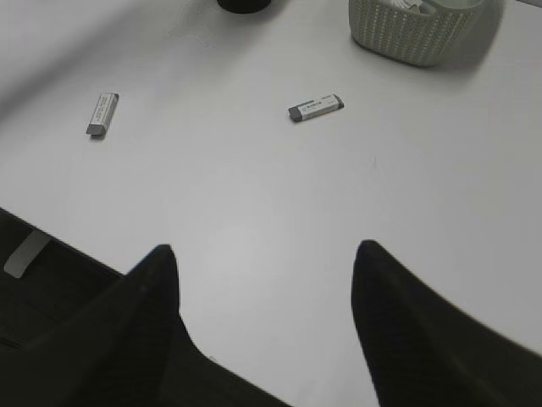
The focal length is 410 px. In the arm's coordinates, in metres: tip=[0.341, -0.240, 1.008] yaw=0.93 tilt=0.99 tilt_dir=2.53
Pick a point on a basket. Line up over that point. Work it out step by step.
Basket: at (415, 29)
Going straight down, the gripper lands at: (276, 383)
Offset right in the picture: about 0.157 m
Offset up in the picture: about 0.339 m
Picture right, in the arm's axes = (cos(yaw), sin(yaw)) = (cos(0.93), sin(0.93)) = (0.598, 0.802)
Picture up, in the arm's axes = (-sin(yaw), cos(yaw)) = (-0.802, 0.598)
Move = offset right * picture right + offset up * picture up = 0.157 * (0.598, 0.802) + 0.339 * (-0.802, 0.598) = (-0.178, 0.329) m
New position = tip + move = (0.341, -0.240) + (-0.178, 0.329) = (0.163, 0.089) m
Length of the move = sqrt((-0.178)^2 + 0.329^2) = 0.374 m
Lined up to begin with (within 0.02 m)? 0.374 >= 0.02, so no
